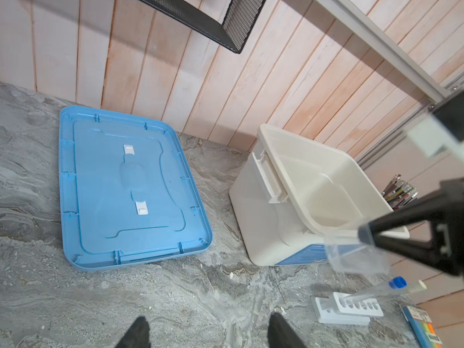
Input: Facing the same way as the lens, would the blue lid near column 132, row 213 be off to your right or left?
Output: left
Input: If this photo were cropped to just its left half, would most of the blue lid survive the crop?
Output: yes
